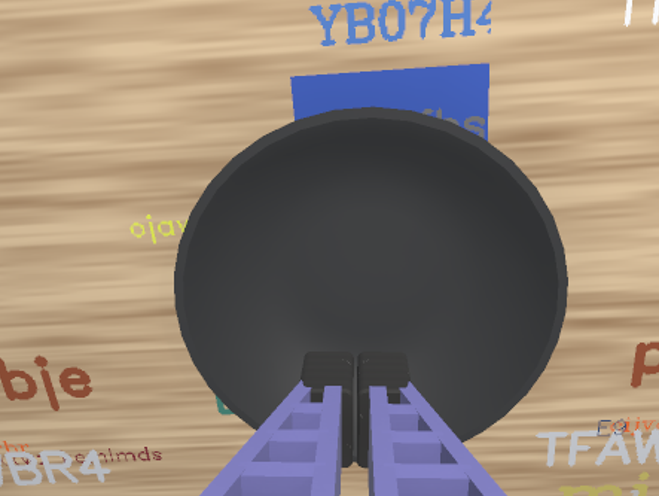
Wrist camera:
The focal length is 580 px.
> So how far away from us is the bowl seen at (372, 265) in this picture? Tell me briefly.
Maybe 21.2 centimetres.
> what is distance between the bowl seen at (372, 265) and the point at (94, 189)
Tell me briefly.
Around 10.4 centimetres.
> How long would a straight line from the point at (186, 96) to the point at (366, 45) be? Tell me briefly.
approx 6.2 centimetres
> Is the point at (366, 45) located more distant from the camera compared to the point at (393, 329)? Write 1 for yes and 0 for no.
0
> what depth is the point at (265, 81) at
Tell me briefly.
Estimated at 19.5 centimetres.
> What distance separates the point at (94, 189) from the camera? Tell me briefly.
Its depth is about 21.2 centimetres.
